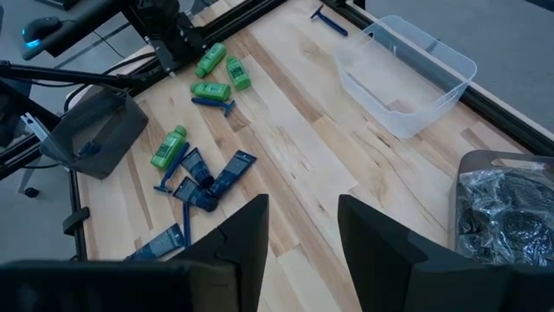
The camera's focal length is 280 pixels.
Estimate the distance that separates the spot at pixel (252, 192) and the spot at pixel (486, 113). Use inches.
Approx. 16 inches.
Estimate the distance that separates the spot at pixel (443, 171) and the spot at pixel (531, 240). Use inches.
Approx. 6 inches.
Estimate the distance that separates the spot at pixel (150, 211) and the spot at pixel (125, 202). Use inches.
Approx. 3 inches.
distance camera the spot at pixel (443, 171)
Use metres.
Approx. 0.44 metres.
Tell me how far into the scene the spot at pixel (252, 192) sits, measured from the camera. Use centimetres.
Approx. 51 centimetres.
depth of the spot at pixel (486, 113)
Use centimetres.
Approx. 45 centimetres.
